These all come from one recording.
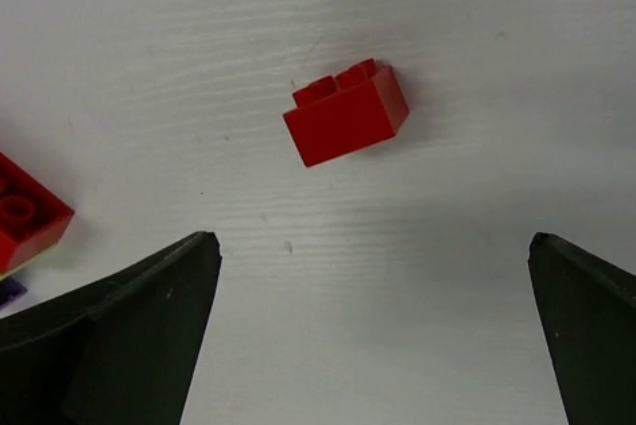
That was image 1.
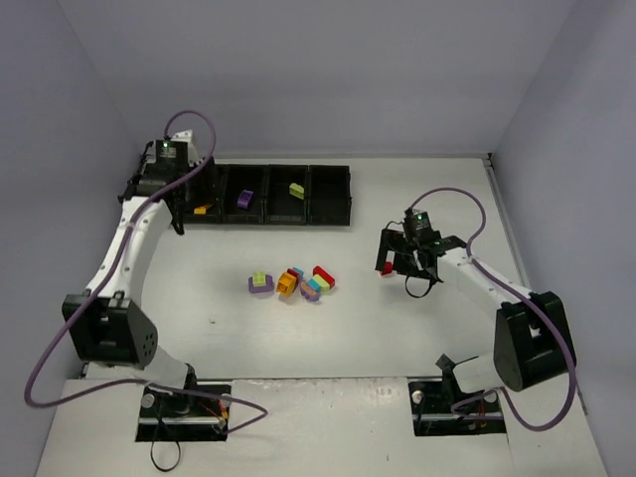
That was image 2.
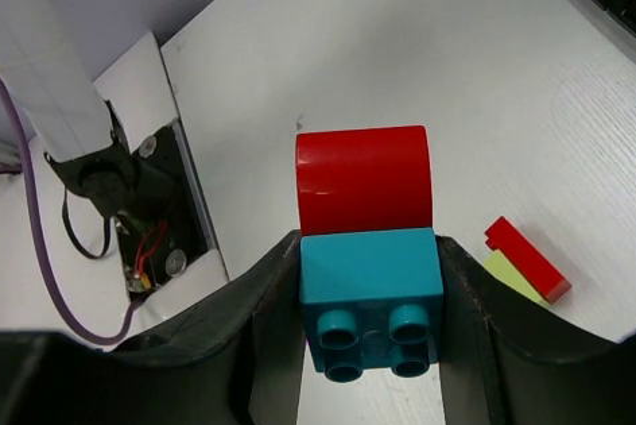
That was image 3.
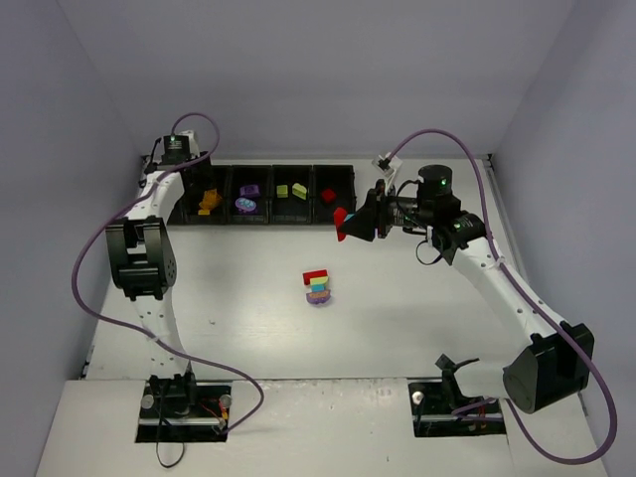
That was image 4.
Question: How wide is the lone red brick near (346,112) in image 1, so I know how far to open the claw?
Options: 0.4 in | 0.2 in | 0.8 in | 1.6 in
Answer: 1.6 in

